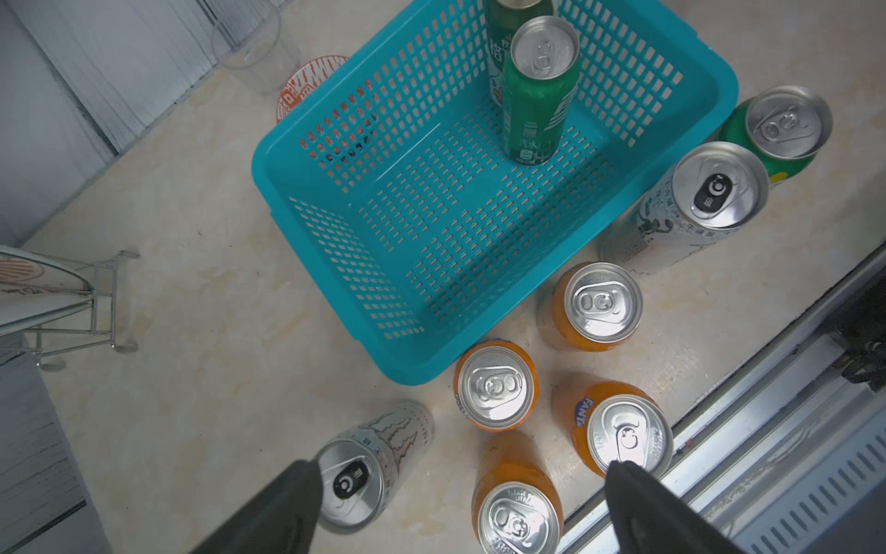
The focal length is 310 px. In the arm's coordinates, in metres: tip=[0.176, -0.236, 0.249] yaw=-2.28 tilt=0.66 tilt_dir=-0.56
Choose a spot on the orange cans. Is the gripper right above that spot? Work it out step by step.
Orange cans: pixel (497, 386)
Where the gripper would land: (473, 400)
Offset right in the image ~ 0.017 m
Offset up in the image ~ 0.009 m
Image right, in the arm's axes = (cos(yaw), sin(yaw)) = (cos(-2.28), sin(-2.28)) = (-0.651, -0.759)
Image up, in the arm's axes = (-sin(yaw), cos(yaw)) = (0.759, -0.651)
Move = offset right * image right + offset up * image up = 0.017 * (-0.651, -0.759) + 0.009 * (0.759, -0.651) = (-0.004, -0.019) m
Target = tip + move = (0.176, -0.236) + (-0.004, -0.019) = (0.172, -0.255) m
Distance to move = sqrt((-0.004)**2 + (-0.019)**2) = 0.019 m
Lined up (within 0.02 m)? 0.019 < 0.02, so yes
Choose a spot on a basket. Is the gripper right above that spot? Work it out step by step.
Basket: pixel (331, 245)
Where the gripper would land: (473, 400)
Offset right in the image ~ -0.136 m
Offset up in the image ~ 0.125 m
Image right, in the arm's axes = (cos(yaw), sin(yaw)) = (cos(-2.28), sin(-2.28)) = (-0.651, -0.759)
Image up, in the arm's axes = (-sin(yaw), cos(yaw)) = (0.759, -0.651)
Move = offset right * image right + offset up * image up = -0.136 * (-0.651, -0.759) + 0.125 * (0.759, -0.651) = (0.183, 0.022) m
Target = tip + move = (0.176, -0.236) + (0.183, 0.022) = (0.359, -0.214) m
Distance to move = sqrt(0.183**2 + 0.022**2) = 0.184 m
Lined up (within 0.02 m)? 0.184 >= 0.02, so no
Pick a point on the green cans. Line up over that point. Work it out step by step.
Green cans: pixel (536, 95)
Where the gripper would land: (473, 400)
Offset right in the image ~ 0.055 m
Offset up in the image ~ 0.223 m
Image right, in the arm's axes = (cos(yaw), sin(yaw)) = (cos(-2.28), sin(-2.28)) = (-0.651, -0.759)
Image up, in the arm's axes = (-sin(yaw), cos(yaw)) = (0.759, -0.651)
Move = offset right * image right + offset up * image up = 0.055 * (-0.651, -0.759) + 0.223 * (0.759, -0.651) = (0.133, -0.187) m
Target = tip + move = (0.176, -0.236) + (0.133, -0.187) = (0.309, -0.423) m
Distance to move = sqrt(0.133**2 + (-0.187)**2) = 0.229 m
Lined up before moving (within 0.02 m)? 0.229 >= 0.02, so no
